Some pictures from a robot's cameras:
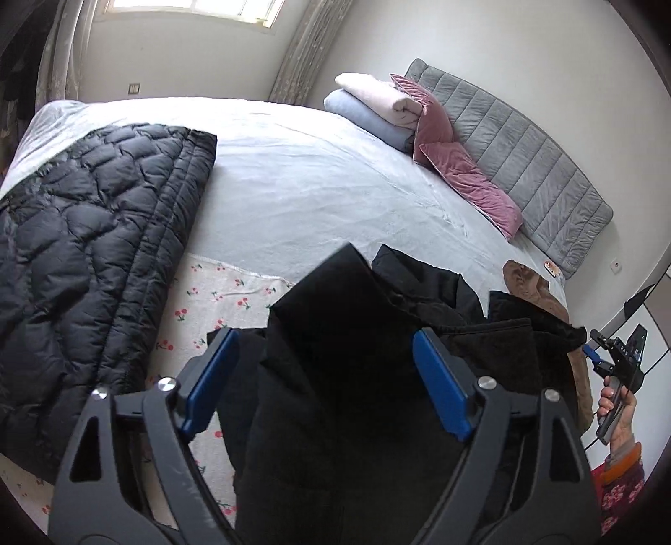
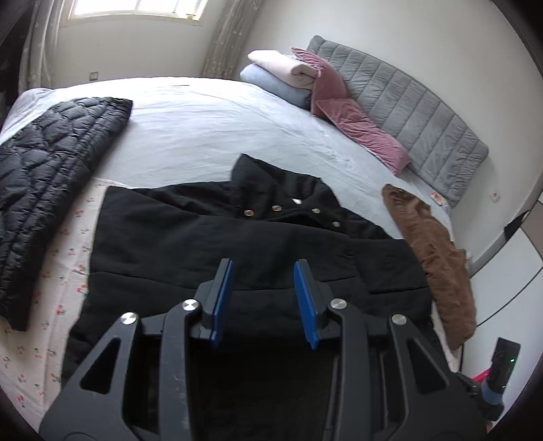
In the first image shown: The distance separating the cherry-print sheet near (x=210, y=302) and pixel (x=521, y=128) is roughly one hundred eighty-nine centimetres.
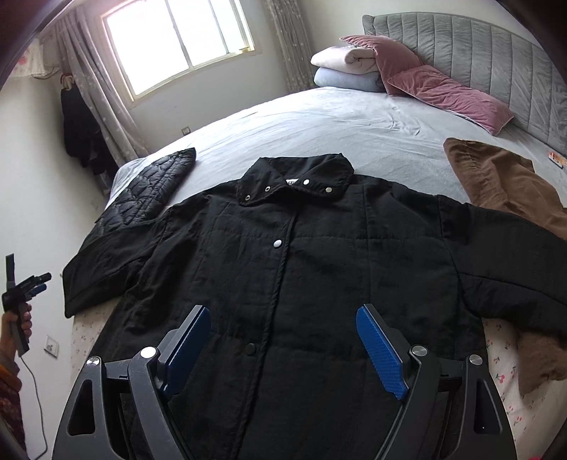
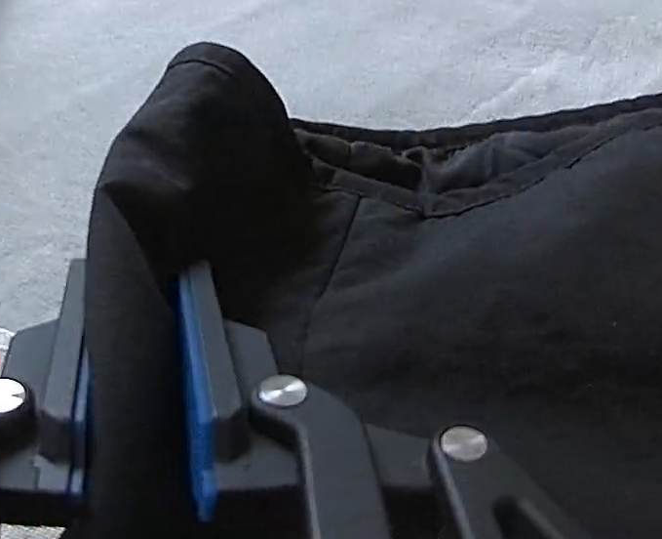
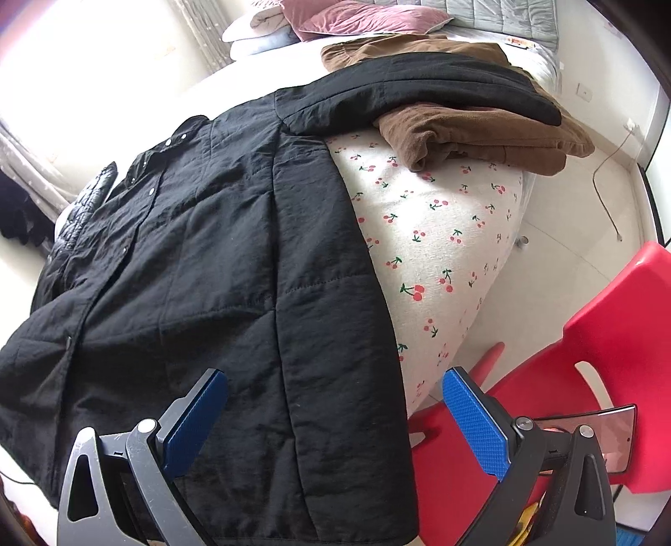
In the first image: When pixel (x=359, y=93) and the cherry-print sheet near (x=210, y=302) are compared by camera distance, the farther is pixel (x=359, y=93).
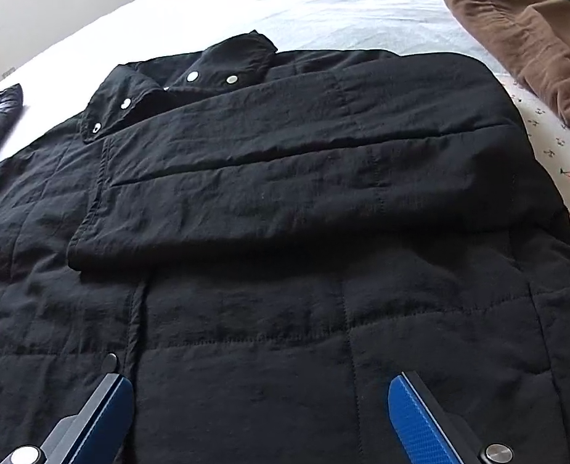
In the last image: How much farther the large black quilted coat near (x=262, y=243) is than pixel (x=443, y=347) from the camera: six centimetres.
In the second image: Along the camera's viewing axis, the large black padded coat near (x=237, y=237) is twenty-seven centimetres out.
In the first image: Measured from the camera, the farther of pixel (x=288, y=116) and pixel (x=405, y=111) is pixel (x=405, y=111).
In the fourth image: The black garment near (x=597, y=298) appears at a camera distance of fifteen centimetres.
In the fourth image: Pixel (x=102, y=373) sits nine centimetres from the camera.
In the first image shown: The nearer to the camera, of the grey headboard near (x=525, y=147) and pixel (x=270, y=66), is the grey headboard near (x=525, y=147).
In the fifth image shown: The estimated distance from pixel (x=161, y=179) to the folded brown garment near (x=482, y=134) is fifty centimetres.
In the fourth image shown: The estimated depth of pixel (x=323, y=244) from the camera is sixteen centimetres.
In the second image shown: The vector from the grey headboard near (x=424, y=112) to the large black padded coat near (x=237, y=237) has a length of one hundred seventy centimetres.
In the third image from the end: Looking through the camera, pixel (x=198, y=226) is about twelve centimetres away.
